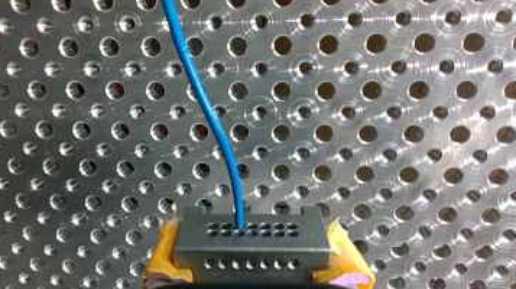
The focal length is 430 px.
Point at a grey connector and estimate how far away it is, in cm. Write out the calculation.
Position in the image: (252, 236)
Edge pixels: (175, 244), (328, 244)
Size in pixels = 328 - 175 = 153 px
Real size ~ 4.3 cm
Depth = focal length * real size / size in pixels = 430 * 4.3 / 153 = 12.1 cm
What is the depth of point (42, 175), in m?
0.23
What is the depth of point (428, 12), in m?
0.18
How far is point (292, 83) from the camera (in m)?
0.20
